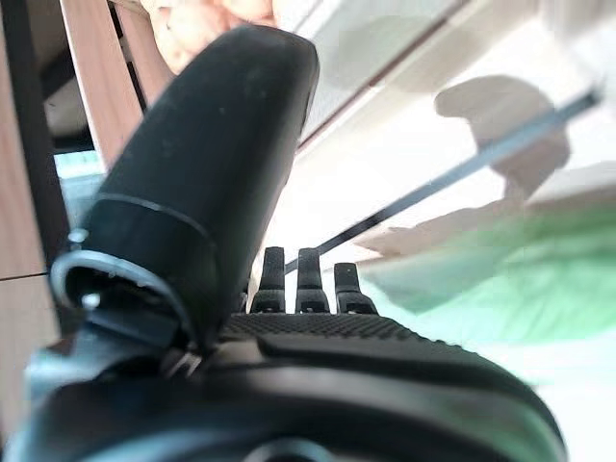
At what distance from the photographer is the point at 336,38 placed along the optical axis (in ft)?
0.447

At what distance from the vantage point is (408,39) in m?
0.152

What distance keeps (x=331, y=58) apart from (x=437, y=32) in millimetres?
60

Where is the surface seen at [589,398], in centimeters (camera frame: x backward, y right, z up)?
(-17.1, 18.6, -10.0)

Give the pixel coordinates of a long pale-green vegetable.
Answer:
(500, 279)

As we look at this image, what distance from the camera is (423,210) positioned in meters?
0.227

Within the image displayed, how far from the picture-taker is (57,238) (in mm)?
260

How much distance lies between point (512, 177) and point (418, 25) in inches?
4.56

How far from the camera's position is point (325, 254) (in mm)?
288

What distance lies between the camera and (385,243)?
0.815 feet

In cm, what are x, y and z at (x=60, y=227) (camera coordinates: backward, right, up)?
(-26.5, -20.2, 0.6)

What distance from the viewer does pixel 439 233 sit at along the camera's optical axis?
0.721 feet

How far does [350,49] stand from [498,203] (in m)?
0.142

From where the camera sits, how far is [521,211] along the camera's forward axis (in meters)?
0.188
